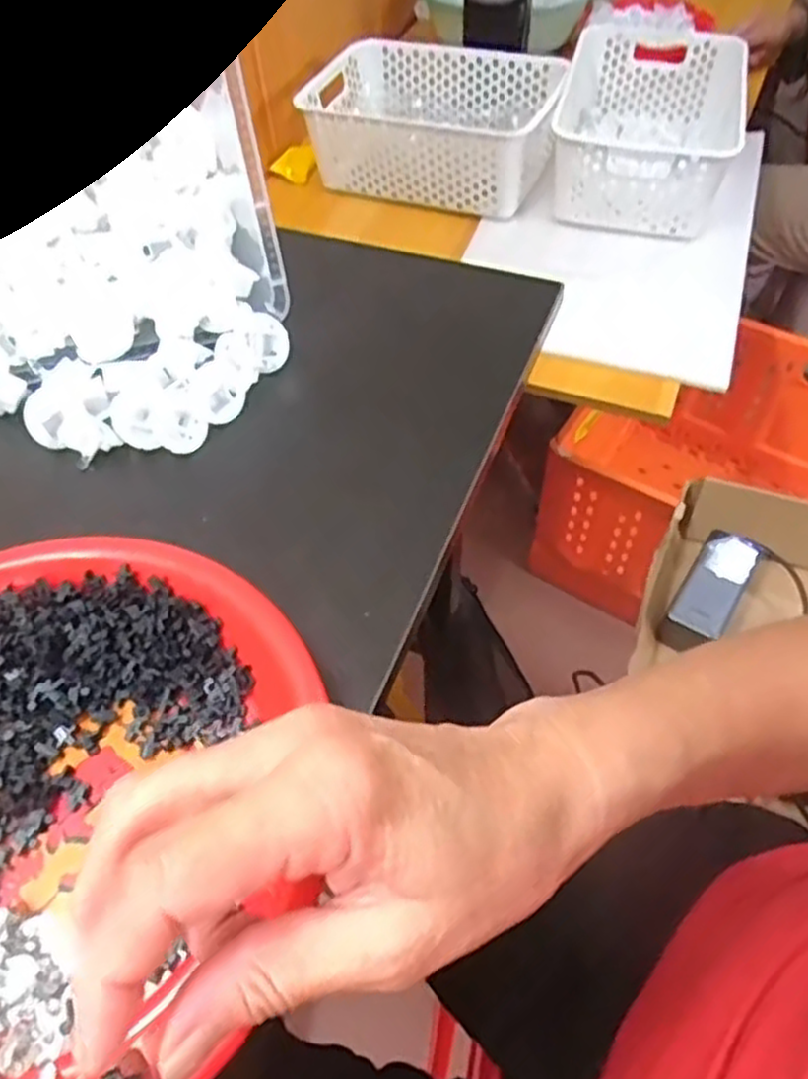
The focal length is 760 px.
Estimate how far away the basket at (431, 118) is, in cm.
99.4
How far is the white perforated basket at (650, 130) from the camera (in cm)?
96.8
